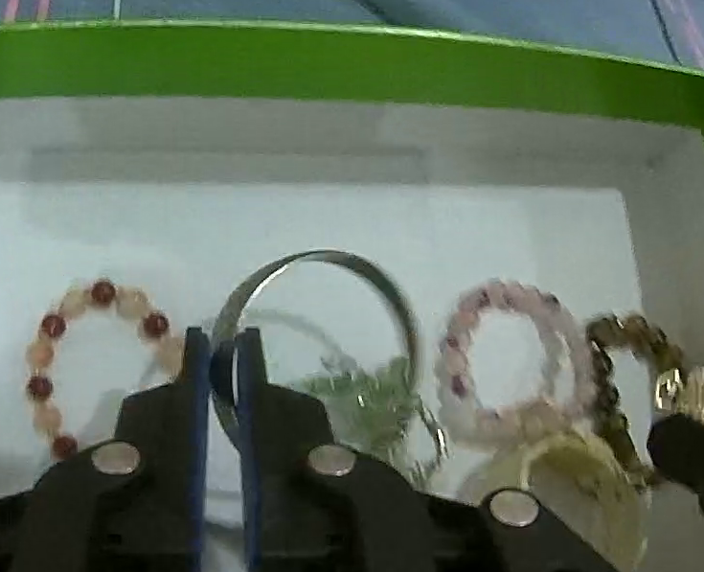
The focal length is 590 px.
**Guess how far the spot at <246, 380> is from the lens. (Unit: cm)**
~10.7cm

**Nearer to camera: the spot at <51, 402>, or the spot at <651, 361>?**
The spot at <51, 402>

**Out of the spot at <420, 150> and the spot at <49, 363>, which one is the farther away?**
The spot at <420, 150>

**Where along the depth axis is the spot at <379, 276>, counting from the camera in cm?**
~19.6cm

